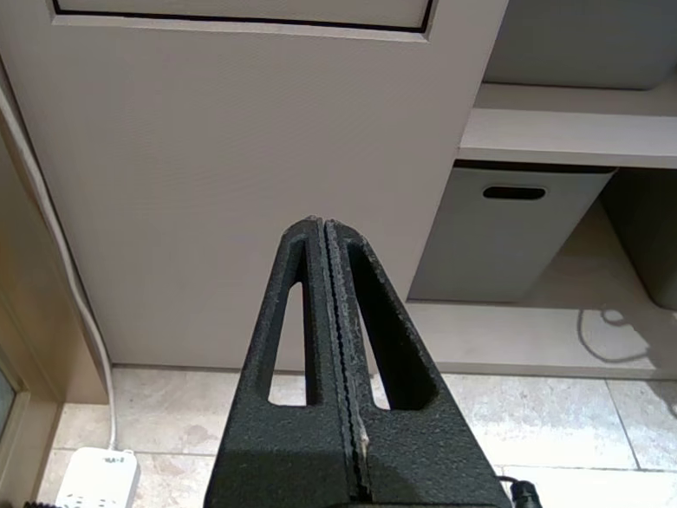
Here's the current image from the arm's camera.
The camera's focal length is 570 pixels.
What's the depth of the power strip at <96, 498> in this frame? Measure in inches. 28.6 in
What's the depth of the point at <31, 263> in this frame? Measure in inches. 22.5 in
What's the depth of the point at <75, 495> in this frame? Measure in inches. 28.5 in
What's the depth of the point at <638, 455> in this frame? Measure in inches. 34.0 in
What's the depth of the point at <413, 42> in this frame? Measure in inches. 18.2 in
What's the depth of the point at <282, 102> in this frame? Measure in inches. 19.4 in
